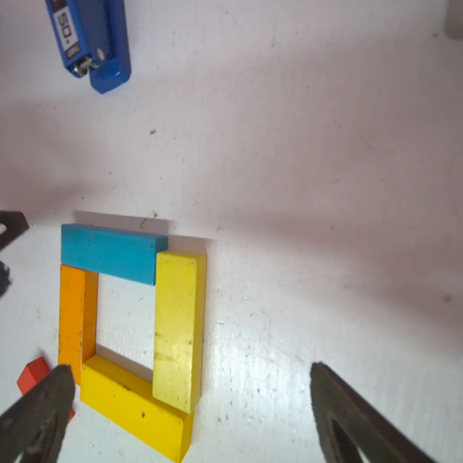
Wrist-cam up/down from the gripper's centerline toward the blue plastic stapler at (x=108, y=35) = Up.
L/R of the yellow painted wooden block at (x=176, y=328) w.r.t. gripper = Left.
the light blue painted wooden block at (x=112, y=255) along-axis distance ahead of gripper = 3.7in.
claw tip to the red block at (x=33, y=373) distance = 8.5in.
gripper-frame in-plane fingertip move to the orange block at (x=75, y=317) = 3.8in left; 2.4in down.
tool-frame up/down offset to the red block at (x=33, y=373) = 4.9in down.
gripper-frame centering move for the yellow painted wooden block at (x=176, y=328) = 0.6in left; 1.4in down.
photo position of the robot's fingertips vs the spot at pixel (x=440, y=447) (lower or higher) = Higher.
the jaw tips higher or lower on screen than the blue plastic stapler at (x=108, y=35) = Lower.
